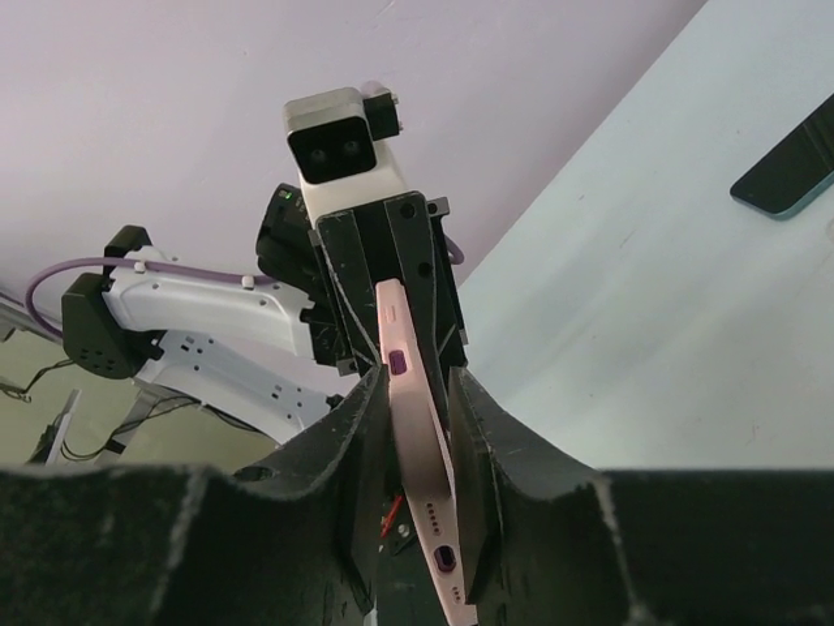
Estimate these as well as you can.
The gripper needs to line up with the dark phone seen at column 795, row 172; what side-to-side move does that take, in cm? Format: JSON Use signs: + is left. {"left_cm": -31.1}
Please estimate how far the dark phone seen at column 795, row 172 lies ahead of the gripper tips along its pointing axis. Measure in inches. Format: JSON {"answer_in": 10.8}
